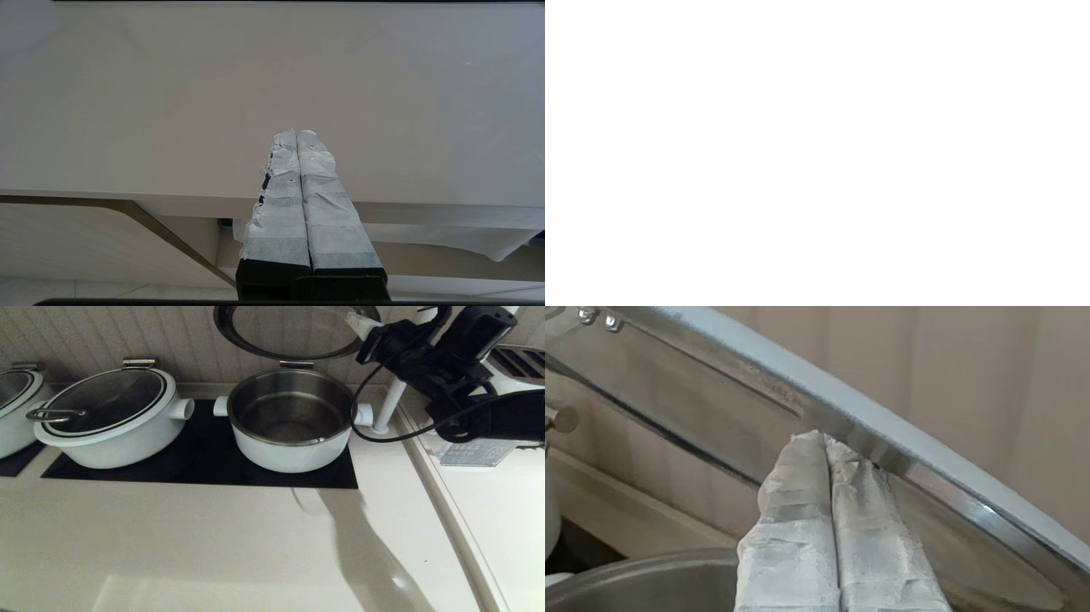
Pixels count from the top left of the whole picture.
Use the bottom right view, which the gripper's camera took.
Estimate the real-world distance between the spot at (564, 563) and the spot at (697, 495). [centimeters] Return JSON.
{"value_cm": 15.4}

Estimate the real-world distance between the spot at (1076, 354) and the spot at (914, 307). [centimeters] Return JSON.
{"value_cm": 10.1}

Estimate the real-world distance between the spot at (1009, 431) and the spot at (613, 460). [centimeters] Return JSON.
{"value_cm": 51.5}

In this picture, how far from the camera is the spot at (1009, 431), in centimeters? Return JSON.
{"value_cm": 35.3}

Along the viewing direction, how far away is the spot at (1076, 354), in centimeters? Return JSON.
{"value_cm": 31.3}

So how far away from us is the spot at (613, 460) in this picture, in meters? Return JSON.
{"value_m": 0.700}

